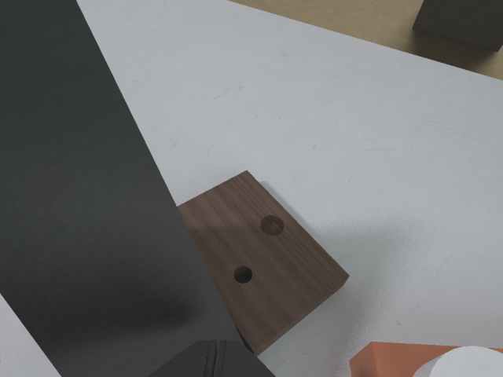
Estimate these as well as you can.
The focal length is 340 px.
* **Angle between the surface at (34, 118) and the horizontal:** 50°
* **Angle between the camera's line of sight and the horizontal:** 51°
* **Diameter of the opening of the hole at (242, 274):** 1.1 cm
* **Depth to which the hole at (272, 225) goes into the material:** 0.7 cm
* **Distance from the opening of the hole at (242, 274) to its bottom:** 1.4 cm
